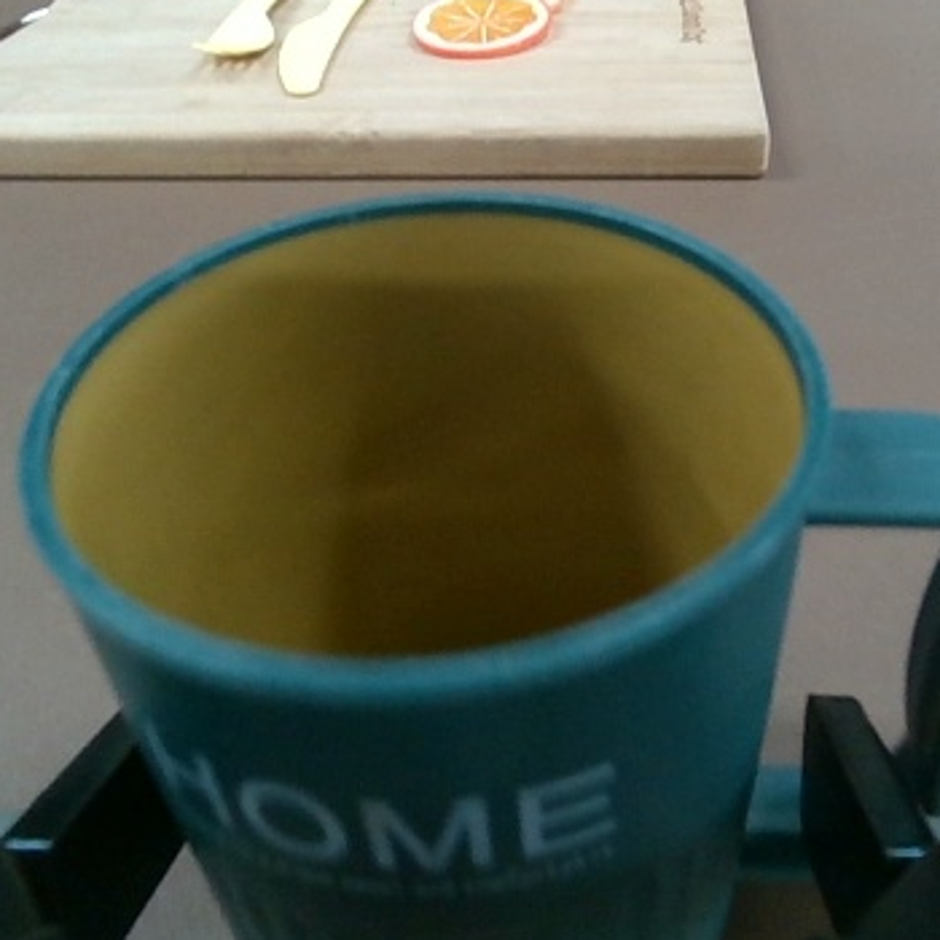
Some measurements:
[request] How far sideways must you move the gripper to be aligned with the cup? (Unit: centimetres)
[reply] left: 0.9
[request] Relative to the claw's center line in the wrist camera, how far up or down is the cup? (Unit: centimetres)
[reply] up: 4.4
